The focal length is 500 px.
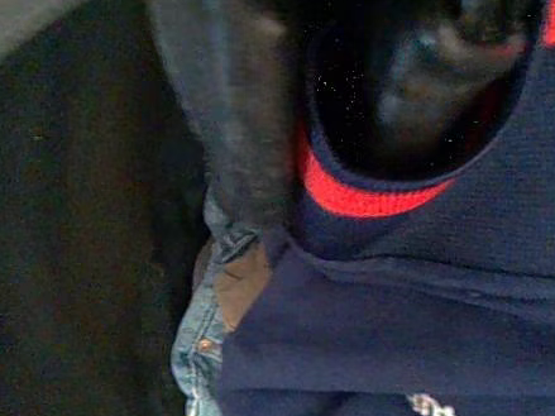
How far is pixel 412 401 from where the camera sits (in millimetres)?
137

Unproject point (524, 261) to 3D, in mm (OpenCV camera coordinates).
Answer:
(47, 10, 93)

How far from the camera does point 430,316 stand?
118mm

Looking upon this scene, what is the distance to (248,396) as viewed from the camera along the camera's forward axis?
176 mm

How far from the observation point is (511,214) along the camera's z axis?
3.52 inches

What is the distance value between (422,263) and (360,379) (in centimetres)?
4.6

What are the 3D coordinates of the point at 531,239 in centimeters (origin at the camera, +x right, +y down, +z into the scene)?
(4.7, 0.6, 9.0)

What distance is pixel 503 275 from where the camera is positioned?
9.5cm

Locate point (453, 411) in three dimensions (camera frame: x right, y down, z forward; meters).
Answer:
(0.047, 0.054, 0.127)

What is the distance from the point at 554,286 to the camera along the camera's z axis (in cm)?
9.0

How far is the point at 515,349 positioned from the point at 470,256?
2.5 cm

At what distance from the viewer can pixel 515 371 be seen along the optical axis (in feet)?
0.341

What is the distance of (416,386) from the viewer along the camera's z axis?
123mm

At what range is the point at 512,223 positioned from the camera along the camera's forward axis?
9.0 cm
